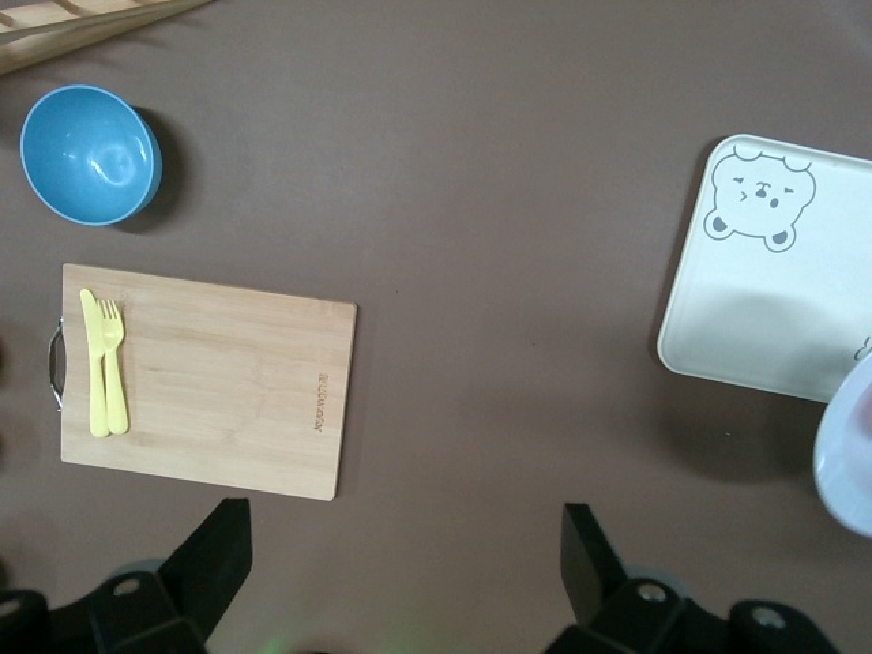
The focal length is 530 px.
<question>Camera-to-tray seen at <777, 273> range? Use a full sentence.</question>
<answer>From the lens, the tray seen at <777, 273> is about 58.6 centimetres away.</answer>
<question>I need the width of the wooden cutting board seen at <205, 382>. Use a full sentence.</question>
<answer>The wooden cutting board seen at <205, 382> has a width of 32.8 centimetres.</answer>
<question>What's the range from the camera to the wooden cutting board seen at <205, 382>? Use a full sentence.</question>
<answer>The z-distance from the camera to the wooden cutting board seen at <205, 382> is 60.5 centimetres.</answer>
